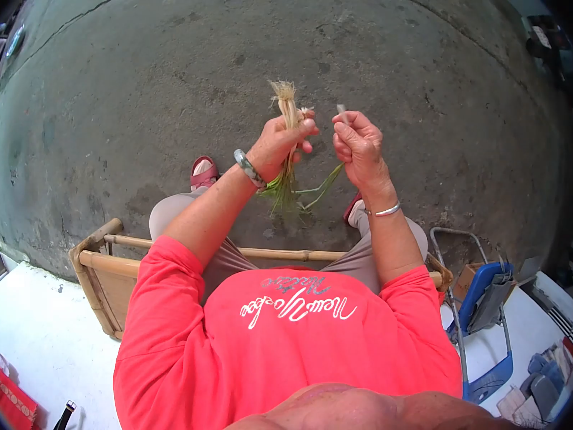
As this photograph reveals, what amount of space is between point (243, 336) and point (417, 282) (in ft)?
0.92

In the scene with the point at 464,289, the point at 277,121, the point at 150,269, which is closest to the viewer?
the point at 150,269

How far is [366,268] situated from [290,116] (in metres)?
0.32

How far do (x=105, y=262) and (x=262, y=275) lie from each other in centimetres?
64.5

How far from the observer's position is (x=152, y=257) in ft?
0.87

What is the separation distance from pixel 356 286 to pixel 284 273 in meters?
0.11

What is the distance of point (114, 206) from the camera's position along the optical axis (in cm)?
75.6

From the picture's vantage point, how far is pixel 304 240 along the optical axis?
0.87 metres

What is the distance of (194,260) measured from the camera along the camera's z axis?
0.964 feet

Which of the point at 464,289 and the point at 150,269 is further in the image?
the point at 464,289

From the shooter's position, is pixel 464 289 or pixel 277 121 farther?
pixel 464 289

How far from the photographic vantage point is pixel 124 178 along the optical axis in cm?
71.7

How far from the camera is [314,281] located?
28.9cm

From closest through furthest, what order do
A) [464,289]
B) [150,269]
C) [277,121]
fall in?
[150,269] < [277,121] < [464,289]

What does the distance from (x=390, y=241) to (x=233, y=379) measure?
0.969ft

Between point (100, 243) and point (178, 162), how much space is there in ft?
1.52

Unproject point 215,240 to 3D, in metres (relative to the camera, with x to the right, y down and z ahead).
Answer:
(-0.104, 0.037, 0.313)

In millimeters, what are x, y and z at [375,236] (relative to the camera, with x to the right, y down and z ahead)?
(150, 35, 350)

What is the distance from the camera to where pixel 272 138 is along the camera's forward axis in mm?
282

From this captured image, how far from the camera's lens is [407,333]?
0.21 metres

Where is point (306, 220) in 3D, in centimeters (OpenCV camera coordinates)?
(7.5, 1.9, 83.8)

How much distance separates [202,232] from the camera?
0.29 m
